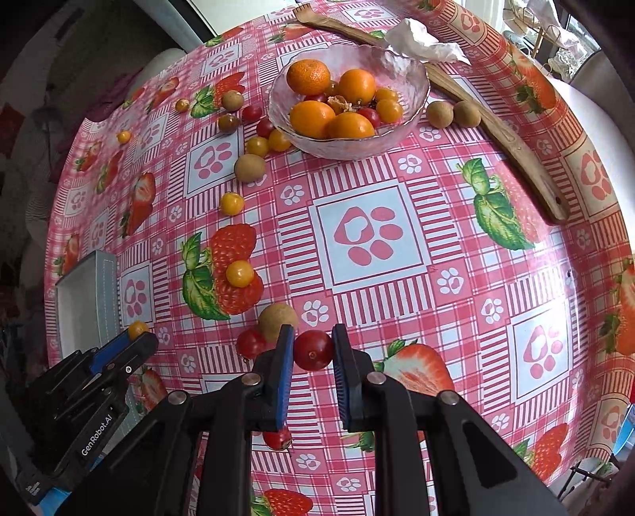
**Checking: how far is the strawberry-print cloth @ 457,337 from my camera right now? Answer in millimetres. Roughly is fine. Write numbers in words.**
One hundred forty-three millimetres.

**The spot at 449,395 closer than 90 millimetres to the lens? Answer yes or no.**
Yes.

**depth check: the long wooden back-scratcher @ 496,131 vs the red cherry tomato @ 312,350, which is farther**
The long wooden back-scratcher.

